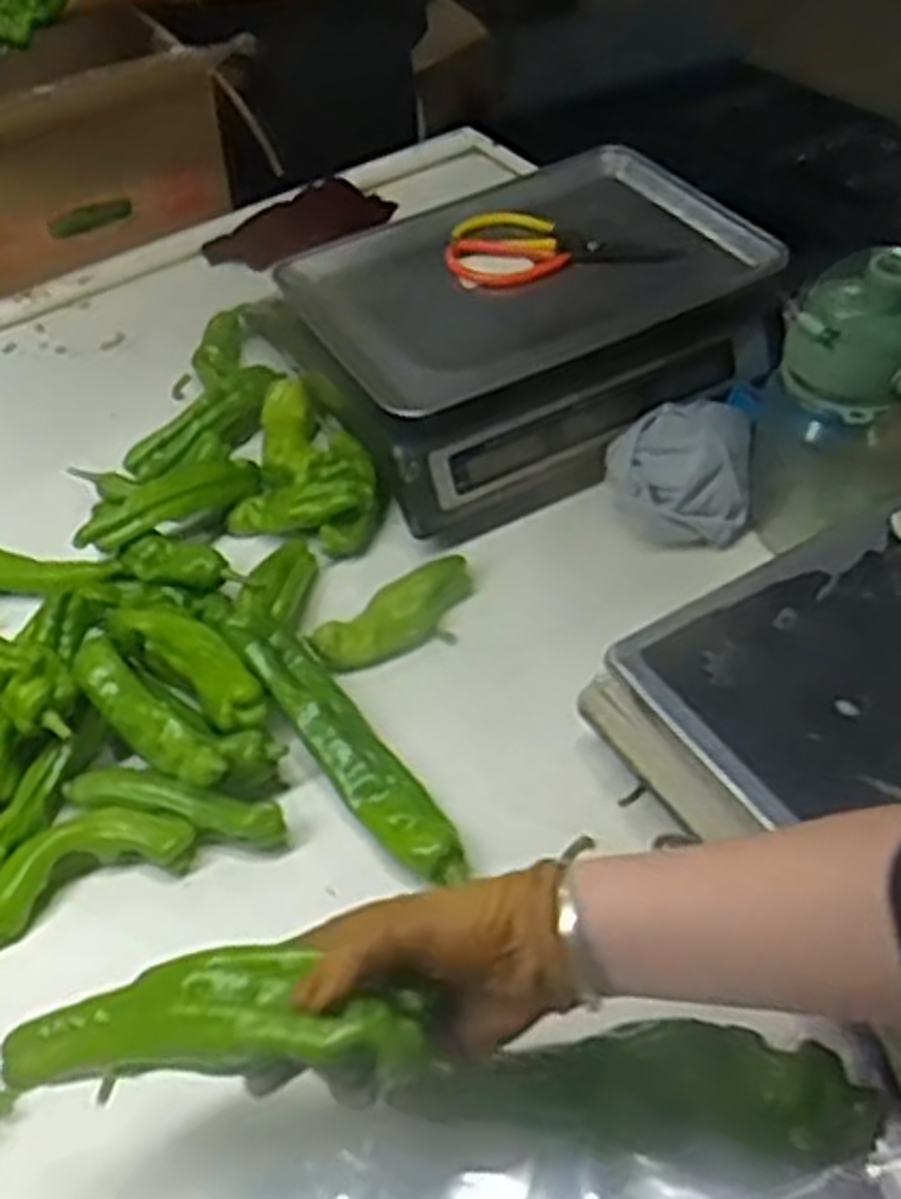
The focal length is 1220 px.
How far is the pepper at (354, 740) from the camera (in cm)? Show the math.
Edge pixels: (238, 617), (455, 881)
True size ≈ 20.9 cm
Size in pixels = √((455 − 238)² + (881 − 617)²) = 342 px
Depth = focal length × true size / size in pixels = 1220 × 20.9 / 342 = 74.6 cm
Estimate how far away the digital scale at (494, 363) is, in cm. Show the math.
Edge pixels: (340, 415), (769, 233)
True size ≈ 36.8 cm
Size in pixels = √((769 − 340)² + (415 − 233)²) = 466 px
Depth = focal length × true size / size in pixels = 1220 × 36.8 / 466 = 96.3 cm
